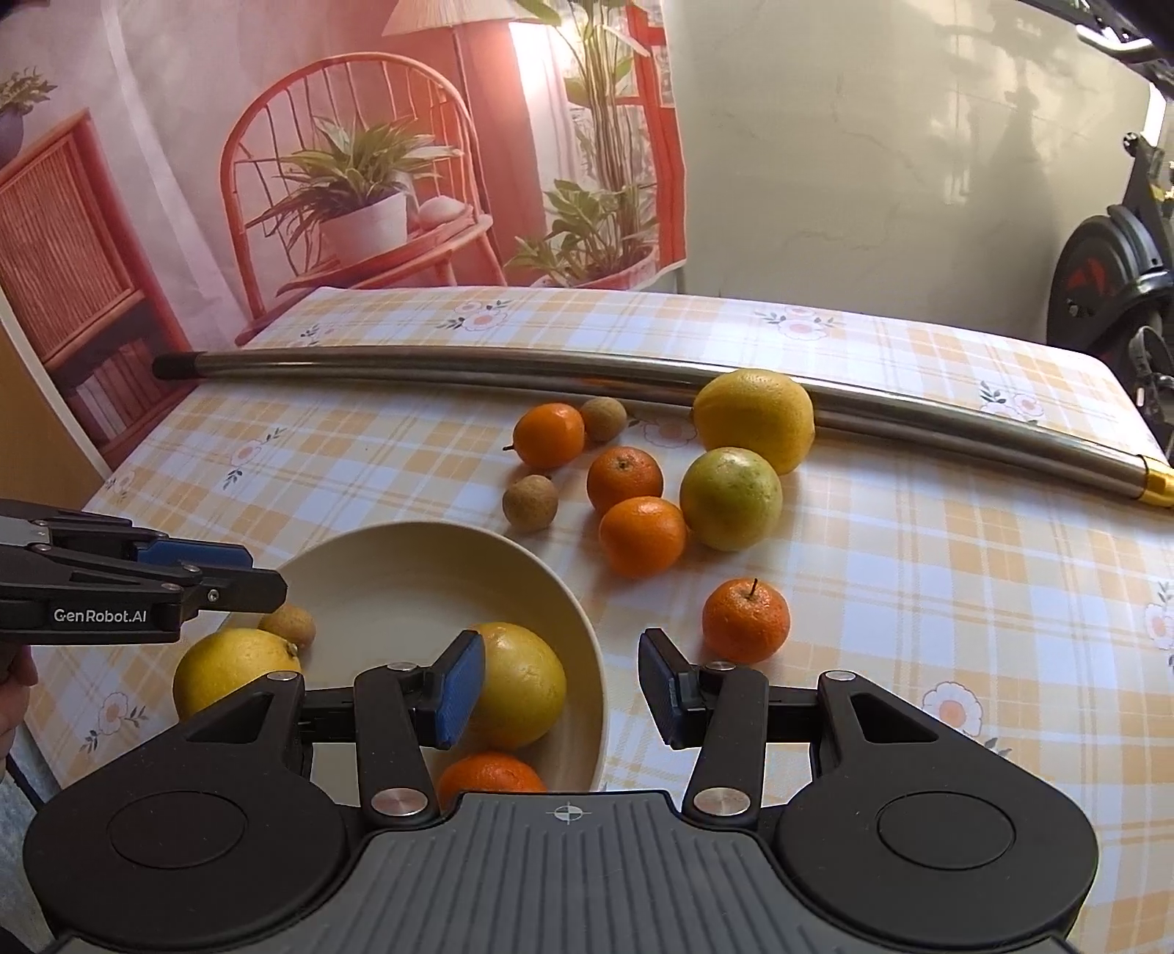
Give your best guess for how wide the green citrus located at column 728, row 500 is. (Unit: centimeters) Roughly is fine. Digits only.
5
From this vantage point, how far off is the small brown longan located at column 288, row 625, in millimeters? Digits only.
231
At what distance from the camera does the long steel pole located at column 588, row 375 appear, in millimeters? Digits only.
336
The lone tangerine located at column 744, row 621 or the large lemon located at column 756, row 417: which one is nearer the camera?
lone tangerine
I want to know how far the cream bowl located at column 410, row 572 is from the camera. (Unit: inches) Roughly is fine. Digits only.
10
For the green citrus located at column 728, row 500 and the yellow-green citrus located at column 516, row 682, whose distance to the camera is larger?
green citrus
